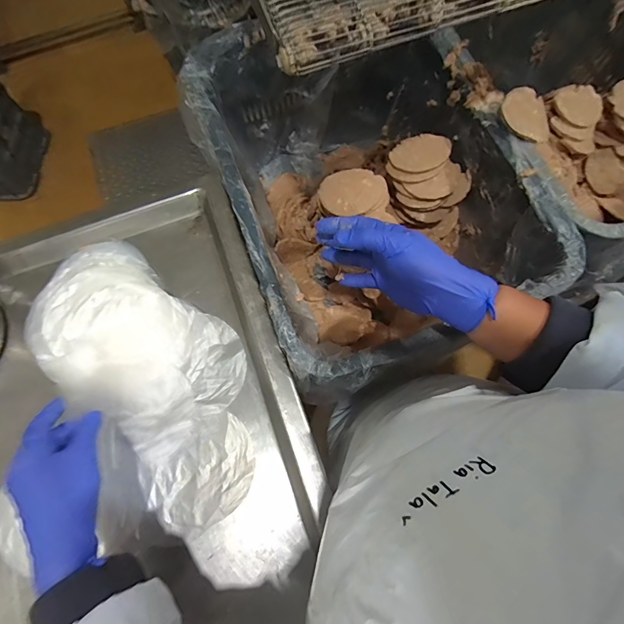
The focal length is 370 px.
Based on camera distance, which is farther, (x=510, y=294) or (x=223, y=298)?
(x=223, y=298)

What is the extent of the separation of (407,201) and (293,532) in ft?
1.462

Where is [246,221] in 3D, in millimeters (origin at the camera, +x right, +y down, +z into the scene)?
(-80, -111, 446)

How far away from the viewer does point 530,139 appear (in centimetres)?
45.6

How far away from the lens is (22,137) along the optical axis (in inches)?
55.43

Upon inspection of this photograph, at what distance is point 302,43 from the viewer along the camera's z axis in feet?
1.001

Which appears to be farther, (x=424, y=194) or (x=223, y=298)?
(x=424, y=194)

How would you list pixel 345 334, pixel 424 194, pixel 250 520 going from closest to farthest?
pixel 250 520 → pixel 424 194 → pixel 345 334

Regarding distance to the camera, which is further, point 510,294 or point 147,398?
point 147,398

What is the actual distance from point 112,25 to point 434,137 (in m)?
1.931

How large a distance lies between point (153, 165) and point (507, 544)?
1.280 m

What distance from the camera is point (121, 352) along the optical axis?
1.360 ft

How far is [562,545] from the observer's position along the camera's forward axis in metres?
0.149

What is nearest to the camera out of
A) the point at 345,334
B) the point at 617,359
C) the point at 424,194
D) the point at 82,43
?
the point at 617,359

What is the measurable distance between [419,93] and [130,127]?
0.981 m

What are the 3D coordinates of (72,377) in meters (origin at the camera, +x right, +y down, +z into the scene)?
(-0.261, 0.071, 0.404)

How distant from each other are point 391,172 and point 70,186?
1.534 metres

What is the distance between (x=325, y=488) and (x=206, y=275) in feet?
0.945

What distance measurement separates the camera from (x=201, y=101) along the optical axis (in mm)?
495

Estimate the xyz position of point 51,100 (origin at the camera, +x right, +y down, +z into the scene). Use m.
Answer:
(-1.187, -0.968, 1.670)

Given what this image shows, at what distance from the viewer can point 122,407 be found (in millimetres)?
407

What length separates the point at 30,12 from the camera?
1.598m

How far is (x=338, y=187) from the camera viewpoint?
503 mm
